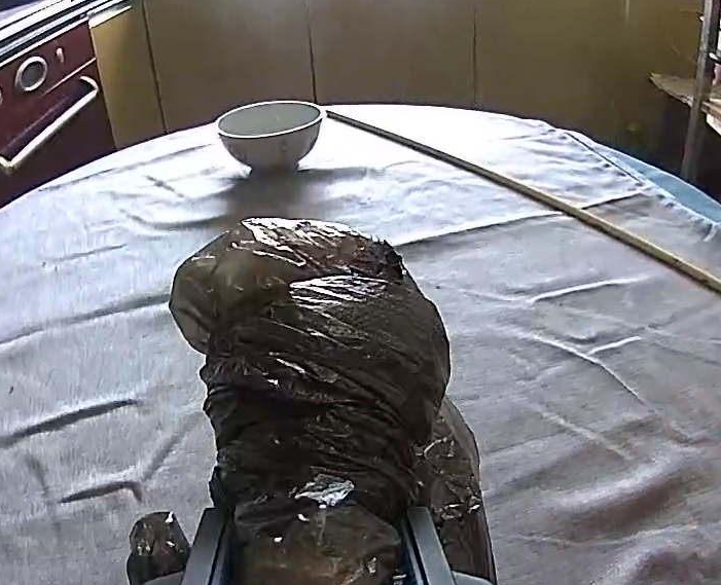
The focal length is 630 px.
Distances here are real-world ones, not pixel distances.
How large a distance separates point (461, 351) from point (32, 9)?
3.628ft

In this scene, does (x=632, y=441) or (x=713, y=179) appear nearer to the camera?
(x=632, y=441)

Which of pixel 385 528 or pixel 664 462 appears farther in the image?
pixel 664 462

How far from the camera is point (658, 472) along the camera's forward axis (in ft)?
1.069

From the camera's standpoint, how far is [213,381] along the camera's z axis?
0.410ft

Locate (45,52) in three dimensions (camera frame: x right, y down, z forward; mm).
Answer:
(-552, -449, 982)

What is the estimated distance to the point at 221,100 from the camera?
1.630 meters

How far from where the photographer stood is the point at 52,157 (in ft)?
3.309

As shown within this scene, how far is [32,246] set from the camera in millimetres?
577

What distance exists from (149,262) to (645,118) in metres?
1.546

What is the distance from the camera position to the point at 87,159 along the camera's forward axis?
3.770 feet

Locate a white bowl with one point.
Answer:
(269, 134)

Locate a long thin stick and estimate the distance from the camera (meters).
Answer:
(528, 191), 0.613 meters

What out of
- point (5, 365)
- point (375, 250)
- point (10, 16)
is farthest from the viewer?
point (10, 16)

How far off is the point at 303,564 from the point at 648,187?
632mm

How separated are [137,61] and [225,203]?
1.070 m

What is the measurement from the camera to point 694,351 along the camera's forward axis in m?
0.413

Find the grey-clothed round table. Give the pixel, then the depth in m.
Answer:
(64, 357), 0.431 m

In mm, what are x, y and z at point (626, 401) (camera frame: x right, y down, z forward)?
(171, 66, 375)

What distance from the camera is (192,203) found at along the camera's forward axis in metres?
0.626
